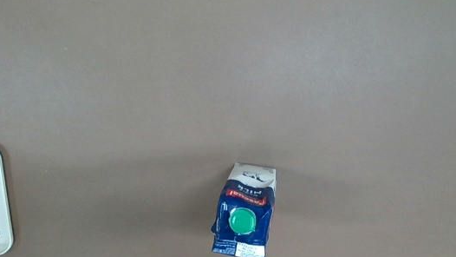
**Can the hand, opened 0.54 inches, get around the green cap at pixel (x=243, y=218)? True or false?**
false

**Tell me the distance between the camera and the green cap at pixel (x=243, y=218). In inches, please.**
16.5 inches

